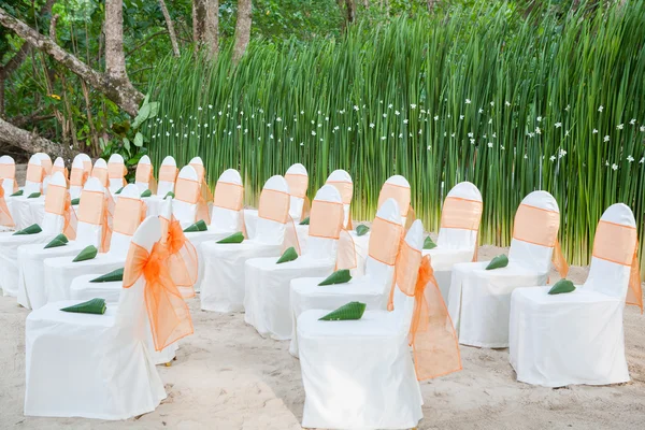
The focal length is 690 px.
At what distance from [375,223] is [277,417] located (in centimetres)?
106

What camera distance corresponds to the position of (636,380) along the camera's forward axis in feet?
10.3

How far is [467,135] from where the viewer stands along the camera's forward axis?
17.5ft

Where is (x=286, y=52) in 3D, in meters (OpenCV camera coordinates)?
(-0.42, -1.88, 8.00)

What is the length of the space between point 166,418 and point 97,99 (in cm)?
820

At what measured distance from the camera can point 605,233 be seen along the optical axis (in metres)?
3.18

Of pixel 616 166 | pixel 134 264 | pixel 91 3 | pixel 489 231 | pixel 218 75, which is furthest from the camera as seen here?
pixel 91 3

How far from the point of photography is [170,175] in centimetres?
644

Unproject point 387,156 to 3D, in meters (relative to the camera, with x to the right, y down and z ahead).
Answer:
(0.56, -0.50, 5.93)

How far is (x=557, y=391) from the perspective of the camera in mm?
3004

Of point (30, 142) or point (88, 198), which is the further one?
point (30, 142)

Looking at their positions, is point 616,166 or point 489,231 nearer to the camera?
point 616,166

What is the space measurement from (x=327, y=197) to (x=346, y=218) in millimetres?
955

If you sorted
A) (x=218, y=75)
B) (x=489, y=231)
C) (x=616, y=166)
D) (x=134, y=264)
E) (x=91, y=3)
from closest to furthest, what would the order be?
1. (x=134, y=264)
2. (x=616, y=166)
3. (x=489, y=231)
4. (x=218, y=75)
5. (x=91, y=3)

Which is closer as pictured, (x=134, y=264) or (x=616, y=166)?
(x=134, y=264)

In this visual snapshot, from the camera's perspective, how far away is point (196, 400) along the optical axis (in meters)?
2.86

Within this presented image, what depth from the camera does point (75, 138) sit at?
9.41 meters

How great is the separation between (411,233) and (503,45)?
310 centimetres

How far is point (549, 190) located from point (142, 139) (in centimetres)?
518

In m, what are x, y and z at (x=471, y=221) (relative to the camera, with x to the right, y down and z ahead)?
(0.89, 0.04, 4.12)

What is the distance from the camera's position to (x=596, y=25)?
4.63m

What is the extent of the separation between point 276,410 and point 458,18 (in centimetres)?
395

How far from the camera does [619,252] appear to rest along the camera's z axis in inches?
123
